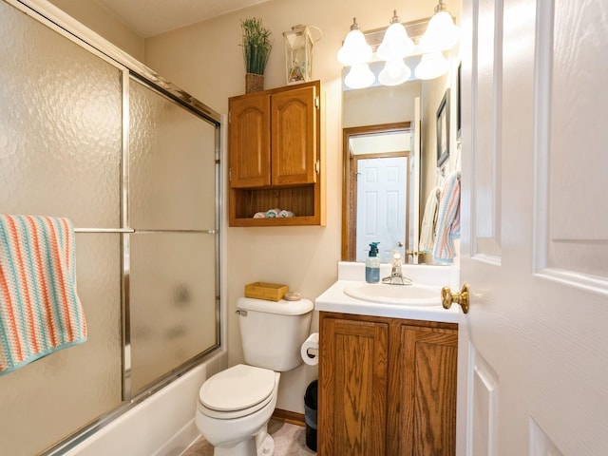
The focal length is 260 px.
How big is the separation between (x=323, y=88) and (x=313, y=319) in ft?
4.56

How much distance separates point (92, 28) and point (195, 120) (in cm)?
90

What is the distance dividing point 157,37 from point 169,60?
22cm

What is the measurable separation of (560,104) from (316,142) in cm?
125

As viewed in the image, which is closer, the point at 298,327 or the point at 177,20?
the point at 298,327

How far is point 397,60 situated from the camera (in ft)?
4.71

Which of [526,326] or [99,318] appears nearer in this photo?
[526,326]

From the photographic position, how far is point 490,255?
1.69 feet

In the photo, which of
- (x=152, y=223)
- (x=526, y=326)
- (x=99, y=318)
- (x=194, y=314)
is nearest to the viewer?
(x=526, y=326)

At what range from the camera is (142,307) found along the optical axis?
1327mm

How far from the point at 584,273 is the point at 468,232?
0.40 m

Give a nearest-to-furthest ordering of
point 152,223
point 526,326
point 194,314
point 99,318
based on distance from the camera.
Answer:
point 526,326 → point 99,318 → point 152,223 → point 194,314

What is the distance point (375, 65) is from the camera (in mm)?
1514

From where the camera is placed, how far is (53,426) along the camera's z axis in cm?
99

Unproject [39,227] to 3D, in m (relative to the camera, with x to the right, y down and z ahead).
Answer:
(-0.85, 0.00, 0.86)

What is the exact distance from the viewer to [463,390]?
2.19ft

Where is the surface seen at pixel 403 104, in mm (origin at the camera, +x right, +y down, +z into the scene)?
(557, -690, 1485)

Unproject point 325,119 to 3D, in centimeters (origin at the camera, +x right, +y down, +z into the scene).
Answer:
(13, -65, 157)

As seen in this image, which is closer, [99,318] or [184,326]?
[99,318]

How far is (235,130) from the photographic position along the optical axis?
1.63 meters

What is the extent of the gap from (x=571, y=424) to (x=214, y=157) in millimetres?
1880

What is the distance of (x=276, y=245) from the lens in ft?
5.56

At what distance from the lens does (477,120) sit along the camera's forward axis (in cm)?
56
